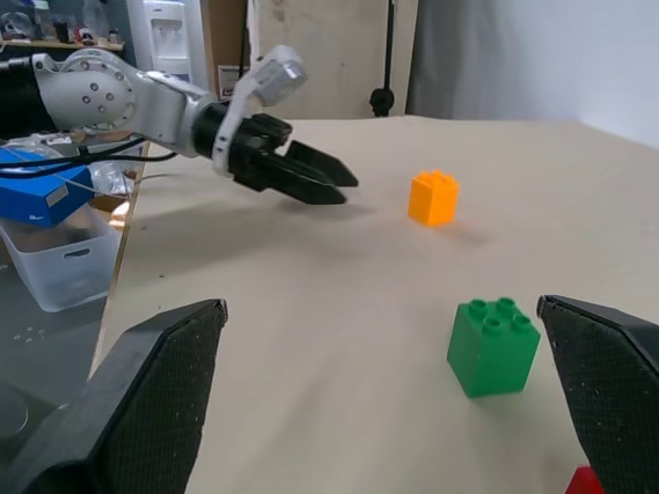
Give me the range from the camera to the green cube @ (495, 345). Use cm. 21.4cm
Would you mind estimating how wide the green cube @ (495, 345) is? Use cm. 4.7cm
